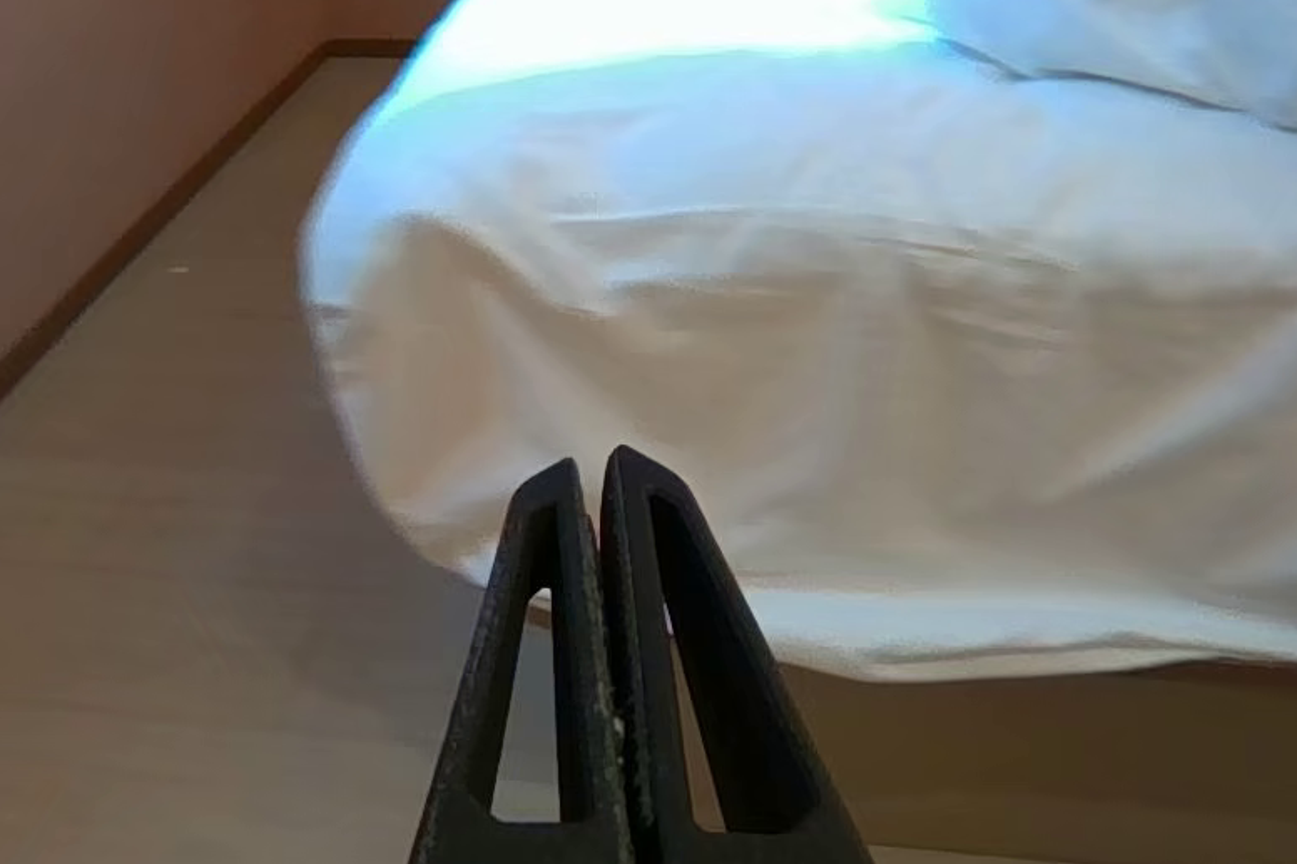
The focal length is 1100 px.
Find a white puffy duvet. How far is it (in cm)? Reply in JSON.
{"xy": [1087, 373], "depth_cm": 54.9}
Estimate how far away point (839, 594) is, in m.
0.64
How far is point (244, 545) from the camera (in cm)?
121.0
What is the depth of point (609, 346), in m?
0.59
